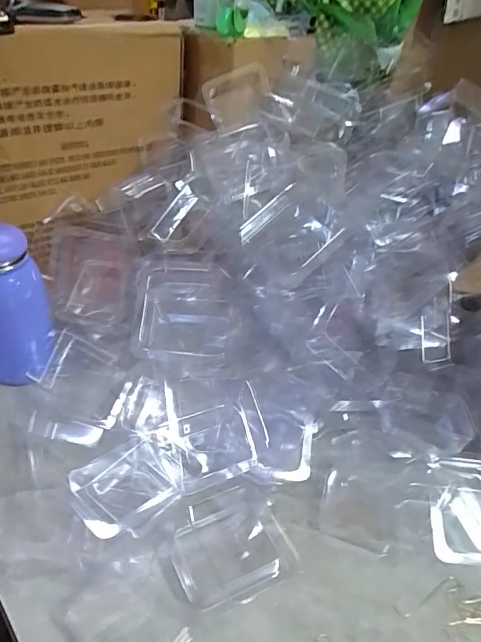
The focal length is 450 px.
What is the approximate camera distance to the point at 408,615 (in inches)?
12.46

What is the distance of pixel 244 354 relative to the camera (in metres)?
0.453

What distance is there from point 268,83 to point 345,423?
398 mm

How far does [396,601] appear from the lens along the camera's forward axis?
0.323m

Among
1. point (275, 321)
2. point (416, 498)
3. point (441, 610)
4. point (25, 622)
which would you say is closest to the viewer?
point (25, 622)

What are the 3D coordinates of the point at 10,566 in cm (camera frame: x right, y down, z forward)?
(-17.1, 18.4, 29.9)

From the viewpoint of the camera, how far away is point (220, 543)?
336 mm

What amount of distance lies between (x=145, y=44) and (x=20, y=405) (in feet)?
1.336

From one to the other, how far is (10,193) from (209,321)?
27.3 centimetres

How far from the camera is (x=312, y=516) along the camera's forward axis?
1.218 feet

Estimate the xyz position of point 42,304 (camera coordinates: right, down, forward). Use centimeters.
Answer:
(-20.1, -1.3, 44.2)

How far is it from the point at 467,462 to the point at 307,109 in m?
0.399

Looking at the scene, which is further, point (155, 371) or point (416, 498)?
point (155, 371)

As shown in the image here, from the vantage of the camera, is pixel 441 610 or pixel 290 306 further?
pixel 290 306

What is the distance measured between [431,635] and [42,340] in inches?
16.78

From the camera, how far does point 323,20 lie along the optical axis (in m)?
0.580

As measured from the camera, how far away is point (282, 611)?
0.995ft

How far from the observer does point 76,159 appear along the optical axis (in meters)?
0.535

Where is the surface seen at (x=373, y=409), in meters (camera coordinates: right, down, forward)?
(0.129, 0.091, 0.440)

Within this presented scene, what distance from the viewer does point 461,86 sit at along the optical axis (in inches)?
24.15

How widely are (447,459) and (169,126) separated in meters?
0.446

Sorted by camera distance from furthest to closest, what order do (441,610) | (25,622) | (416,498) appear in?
1. (416,498)
2. (441,610)
3. (25,622)

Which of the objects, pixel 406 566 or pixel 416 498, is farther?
pixel 416 498
